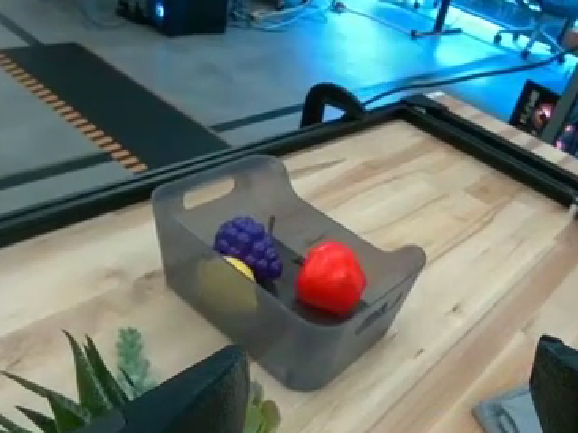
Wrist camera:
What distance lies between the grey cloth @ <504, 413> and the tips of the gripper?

around 12.6 in

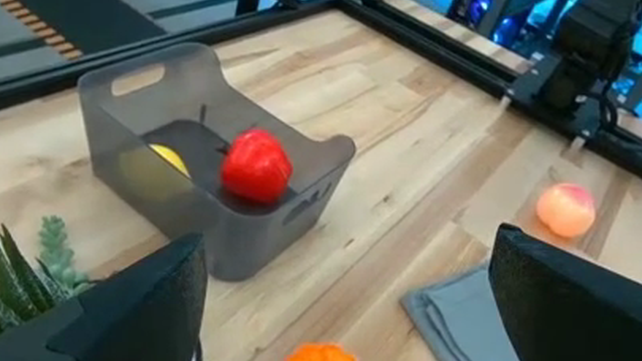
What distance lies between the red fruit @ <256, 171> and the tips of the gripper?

around 12.3 in

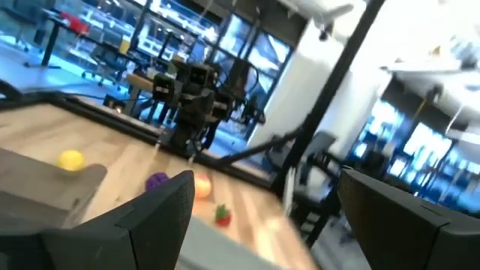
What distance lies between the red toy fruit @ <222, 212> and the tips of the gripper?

around 16.0 in

